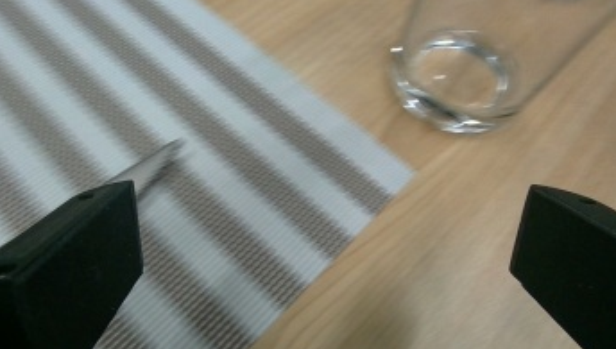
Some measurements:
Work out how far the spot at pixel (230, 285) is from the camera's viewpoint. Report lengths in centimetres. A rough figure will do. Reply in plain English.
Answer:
I'd estimate 12 centimeters.
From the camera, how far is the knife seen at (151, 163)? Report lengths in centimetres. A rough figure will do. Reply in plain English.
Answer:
About 14 centimeters.
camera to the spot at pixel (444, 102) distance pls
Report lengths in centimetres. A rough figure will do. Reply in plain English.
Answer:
16 centimeters or so.
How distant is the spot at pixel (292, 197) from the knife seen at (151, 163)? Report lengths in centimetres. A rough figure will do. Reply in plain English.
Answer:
I'd say 5 centimeters.
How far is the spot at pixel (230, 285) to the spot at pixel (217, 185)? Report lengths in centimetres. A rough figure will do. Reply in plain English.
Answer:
I get 4 centimeters.
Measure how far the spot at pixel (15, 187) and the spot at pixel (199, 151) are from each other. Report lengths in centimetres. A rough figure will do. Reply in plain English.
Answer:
7 centimeters
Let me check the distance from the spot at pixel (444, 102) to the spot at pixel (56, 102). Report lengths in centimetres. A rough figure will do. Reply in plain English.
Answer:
Just about 16 centimeters.
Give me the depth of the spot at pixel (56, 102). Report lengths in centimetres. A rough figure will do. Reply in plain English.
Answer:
15 centimeters from the camera.
